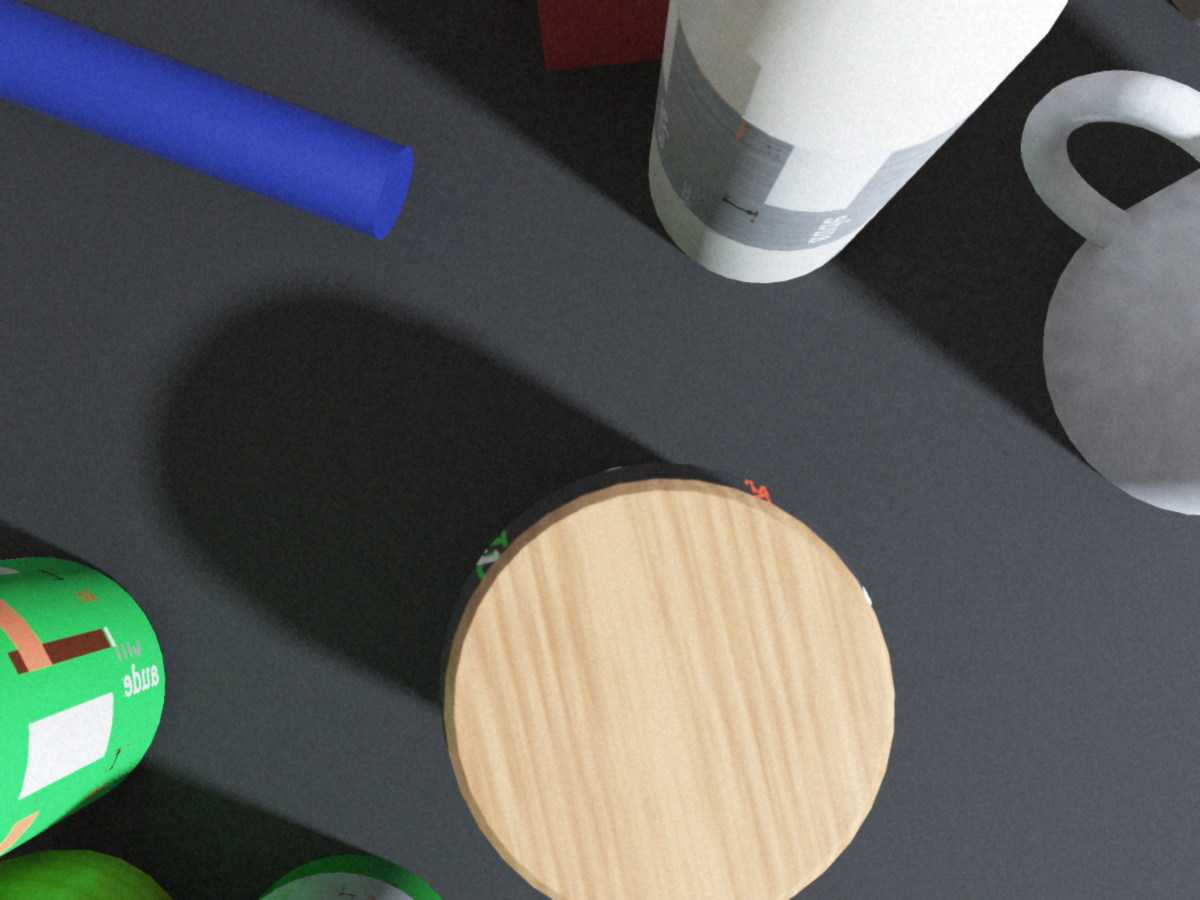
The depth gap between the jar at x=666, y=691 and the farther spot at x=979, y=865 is 10.7 cm.
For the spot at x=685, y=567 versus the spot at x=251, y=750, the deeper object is the spot at x=251, y=750.
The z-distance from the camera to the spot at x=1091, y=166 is 31.2 cm.
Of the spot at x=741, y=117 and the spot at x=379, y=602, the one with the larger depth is the spot at x=379, y=602.
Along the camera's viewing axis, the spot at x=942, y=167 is 31.2 cm out.
